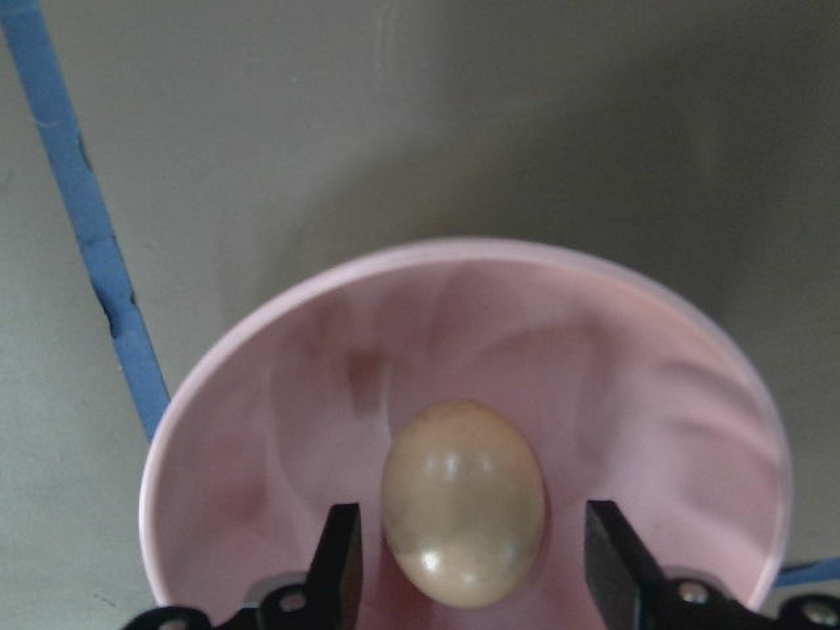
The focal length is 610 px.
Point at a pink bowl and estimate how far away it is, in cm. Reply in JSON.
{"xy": [639, 407], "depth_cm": 15.2}
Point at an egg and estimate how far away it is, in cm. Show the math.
Position in the image: (462, 478)
Edge pixels: (382, 504), (544, 504)
Size in the image = 544 − 382 = 162 px
True size ≈ 4.0 cm
Depth = focal length × true size ÷ size in the image = 610 × 4.0 ÷ 162 = 15.1 cm
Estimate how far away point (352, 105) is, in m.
0.146
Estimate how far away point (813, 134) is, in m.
0.153
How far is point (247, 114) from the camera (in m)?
0.147
